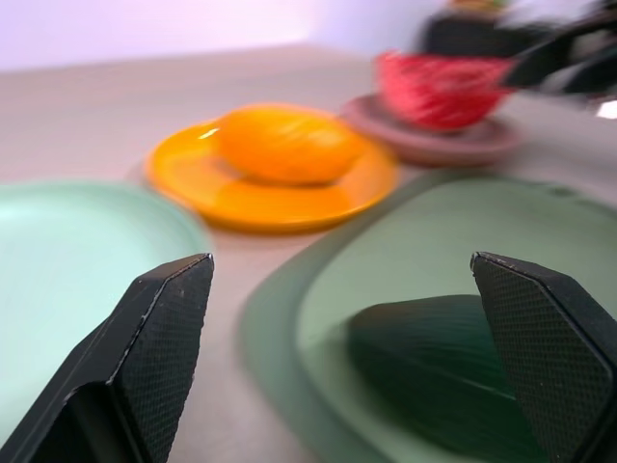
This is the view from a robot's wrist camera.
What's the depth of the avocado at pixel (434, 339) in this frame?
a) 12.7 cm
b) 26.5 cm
a) 12.7 cm

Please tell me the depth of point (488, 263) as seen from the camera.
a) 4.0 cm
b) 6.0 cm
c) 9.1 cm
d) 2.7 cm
c) 9.1 cm

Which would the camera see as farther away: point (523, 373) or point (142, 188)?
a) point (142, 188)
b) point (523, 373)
a) point (142, 188)

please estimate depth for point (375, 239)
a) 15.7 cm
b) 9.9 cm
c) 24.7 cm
c) 24.7 cm

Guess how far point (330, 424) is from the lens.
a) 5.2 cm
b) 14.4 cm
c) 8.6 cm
b) 14.4 cm

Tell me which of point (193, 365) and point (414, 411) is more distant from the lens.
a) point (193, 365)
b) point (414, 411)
b) point (414, 411)

